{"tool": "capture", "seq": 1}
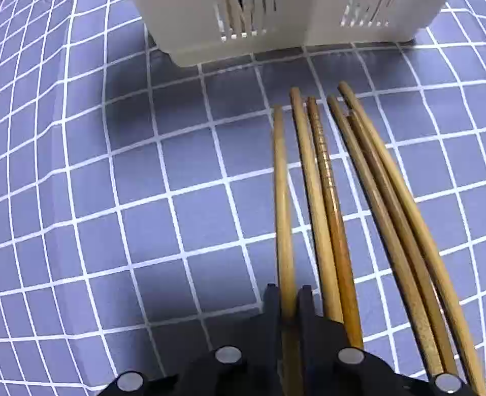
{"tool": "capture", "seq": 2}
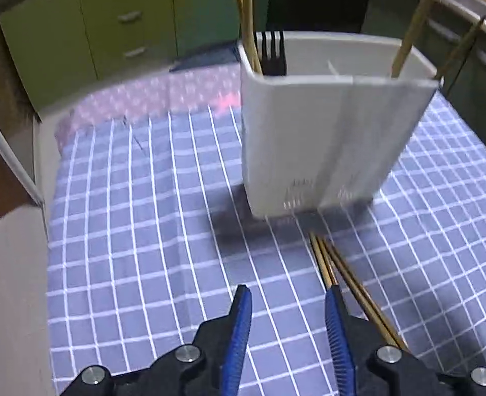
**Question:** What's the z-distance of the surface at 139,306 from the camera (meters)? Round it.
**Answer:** 0.25 m

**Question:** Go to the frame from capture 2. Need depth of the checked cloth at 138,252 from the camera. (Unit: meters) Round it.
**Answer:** 0.28 m

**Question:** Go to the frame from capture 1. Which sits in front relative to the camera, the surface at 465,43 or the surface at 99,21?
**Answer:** the surface at 465,43

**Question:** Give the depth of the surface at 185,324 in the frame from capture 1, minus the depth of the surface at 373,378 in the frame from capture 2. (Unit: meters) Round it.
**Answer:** 0.07 m

